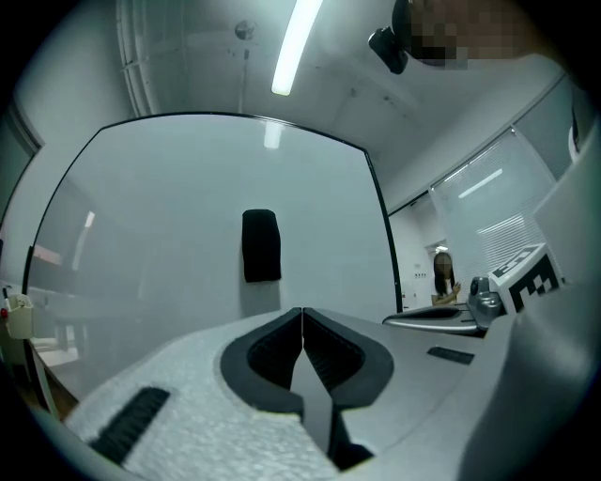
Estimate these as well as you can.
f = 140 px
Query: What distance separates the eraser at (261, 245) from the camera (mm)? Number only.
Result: 200
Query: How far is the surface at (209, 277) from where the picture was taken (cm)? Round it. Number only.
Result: 19
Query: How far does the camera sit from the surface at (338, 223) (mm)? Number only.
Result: 296
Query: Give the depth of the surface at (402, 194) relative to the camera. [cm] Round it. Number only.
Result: 172
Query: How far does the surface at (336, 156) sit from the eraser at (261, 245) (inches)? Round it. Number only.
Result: 14
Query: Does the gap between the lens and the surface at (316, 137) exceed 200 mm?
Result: Yes.
